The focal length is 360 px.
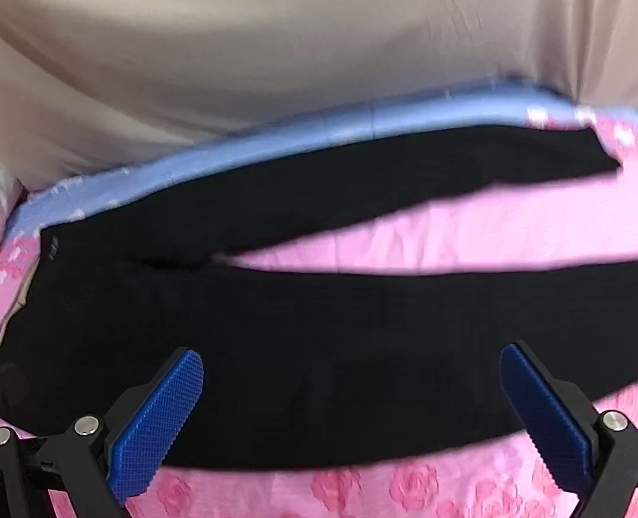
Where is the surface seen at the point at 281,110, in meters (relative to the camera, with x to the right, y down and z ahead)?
(-0.058, -0.214, 0.493)

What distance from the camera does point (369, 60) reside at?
396mm

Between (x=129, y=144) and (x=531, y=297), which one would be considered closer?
(x=531, y=297)

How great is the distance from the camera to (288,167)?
0.462 m

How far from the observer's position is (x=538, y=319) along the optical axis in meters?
0.273

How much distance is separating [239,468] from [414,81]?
0.499 meters

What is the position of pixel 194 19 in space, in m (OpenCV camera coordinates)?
(-0.146, -0.264, 0.324)

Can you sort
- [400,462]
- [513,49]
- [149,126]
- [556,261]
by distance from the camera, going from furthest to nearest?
[149,126] → [513,49] → [556,261] → [400,462]

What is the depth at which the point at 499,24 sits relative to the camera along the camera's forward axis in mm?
350

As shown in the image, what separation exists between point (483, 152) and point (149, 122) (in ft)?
1.626

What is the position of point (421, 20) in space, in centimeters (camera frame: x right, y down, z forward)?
(11.6, -27.8, 34.5)

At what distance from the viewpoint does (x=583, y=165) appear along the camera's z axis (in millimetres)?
358

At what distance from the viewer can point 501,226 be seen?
0.349m

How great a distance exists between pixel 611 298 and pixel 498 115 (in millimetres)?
328

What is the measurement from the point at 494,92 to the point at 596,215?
28.5 centimetres

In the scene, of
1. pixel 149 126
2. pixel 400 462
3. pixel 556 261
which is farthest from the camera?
pixel 149 126

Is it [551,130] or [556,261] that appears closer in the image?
[556,261]

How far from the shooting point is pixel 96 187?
597 millimetres

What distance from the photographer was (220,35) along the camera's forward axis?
0.346 metres

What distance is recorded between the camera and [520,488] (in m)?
0.198

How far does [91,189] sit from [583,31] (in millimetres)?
874

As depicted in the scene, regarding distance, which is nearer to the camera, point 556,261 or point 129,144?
point 556,261

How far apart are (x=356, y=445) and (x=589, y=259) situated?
0.287 metres
